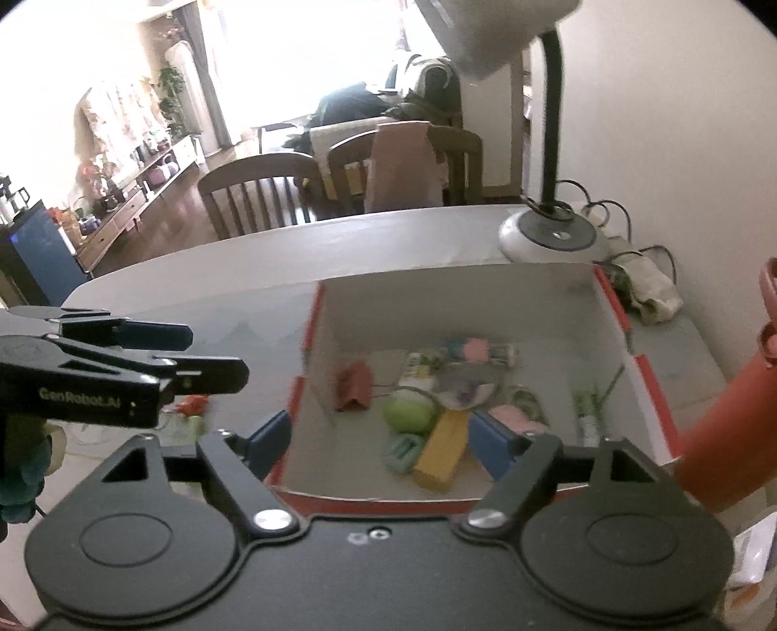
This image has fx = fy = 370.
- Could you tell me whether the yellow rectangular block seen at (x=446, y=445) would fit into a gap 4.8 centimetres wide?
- yep
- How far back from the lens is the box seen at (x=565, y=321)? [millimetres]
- The depth is 341 millimetres.
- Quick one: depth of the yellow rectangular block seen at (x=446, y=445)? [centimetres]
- I'd say 28.1 centimetres.
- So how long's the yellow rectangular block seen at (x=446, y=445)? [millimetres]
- Around 69 millimetres, longest side.
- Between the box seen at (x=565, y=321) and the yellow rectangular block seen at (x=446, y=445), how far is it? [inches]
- Around 7.2 inches, point to point.
